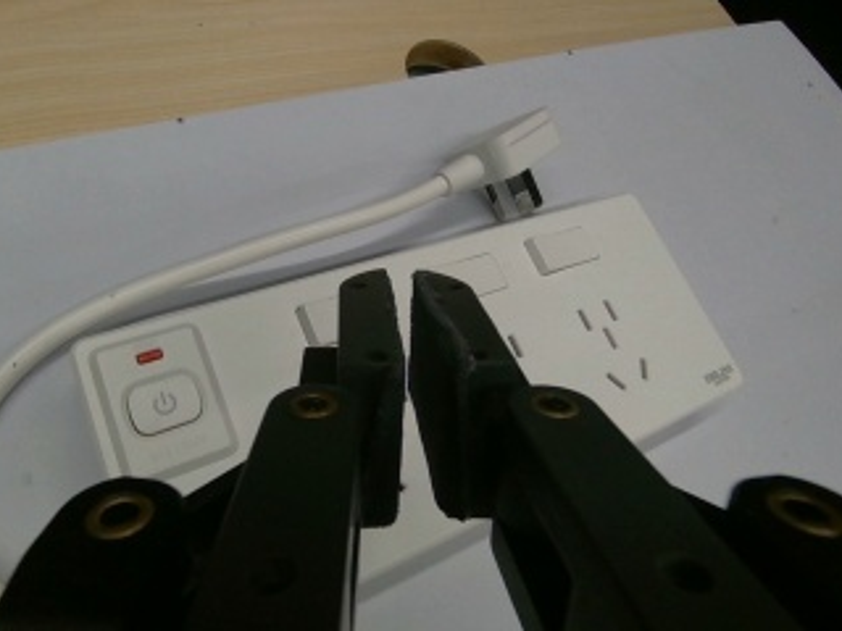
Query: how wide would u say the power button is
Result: Around 1.7 cm.
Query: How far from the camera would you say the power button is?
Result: Around 14.8 cm.
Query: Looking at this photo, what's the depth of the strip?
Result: Around 20.0 cm.
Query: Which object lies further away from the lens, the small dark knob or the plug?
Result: The small dark knob.
